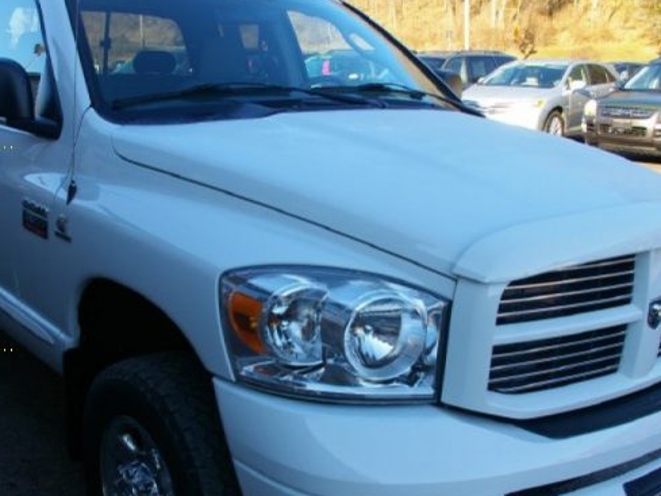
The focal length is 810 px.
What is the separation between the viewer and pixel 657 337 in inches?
87.6

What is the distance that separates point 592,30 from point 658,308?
2103 inches

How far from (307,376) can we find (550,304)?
24.2 inches

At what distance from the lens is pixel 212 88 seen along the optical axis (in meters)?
2.99

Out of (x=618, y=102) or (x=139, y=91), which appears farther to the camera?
(x=618, y=102)

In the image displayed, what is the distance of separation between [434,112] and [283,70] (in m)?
0.64

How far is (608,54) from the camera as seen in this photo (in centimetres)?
4778

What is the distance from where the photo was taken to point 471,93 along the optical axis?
51.2 feet

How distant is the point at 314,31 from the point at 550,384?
7.19ft

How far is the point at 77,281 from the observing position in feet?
8.52

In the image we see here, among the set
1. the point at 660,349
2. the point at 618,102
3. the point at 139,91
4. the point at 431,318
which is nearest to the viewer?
the point at 431,318

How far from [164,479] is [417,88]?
2074 millimetres

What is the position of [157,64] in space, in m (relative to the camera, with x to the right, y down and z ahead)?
(-0.65, -0.68, 3.02)

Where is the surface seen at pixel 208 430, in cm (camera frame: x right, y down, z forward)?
(-32, 48, 209)

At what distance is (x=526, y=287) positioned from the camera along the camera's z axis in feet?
6.36

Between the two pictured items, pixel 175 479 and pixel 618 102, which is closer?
pixel 175 479

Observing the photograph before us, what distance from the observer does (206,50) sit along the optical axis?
3.17m

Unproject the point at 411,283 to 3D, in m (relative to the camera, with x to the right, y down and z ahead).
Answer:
(0.19, 0.08, 1.91)

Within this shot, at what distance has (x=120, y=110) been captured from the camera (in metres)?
2.74

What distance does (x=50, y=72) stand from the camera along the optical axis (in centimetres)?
289

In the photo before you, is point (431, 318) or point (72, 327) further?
point (72, 327)

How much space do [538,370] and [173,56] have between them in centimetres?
184

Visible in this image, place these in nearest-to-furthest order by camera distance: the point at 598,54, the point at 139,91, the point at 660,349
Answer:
the point at 660,349 < the point at 139,91 < the point at 598,54
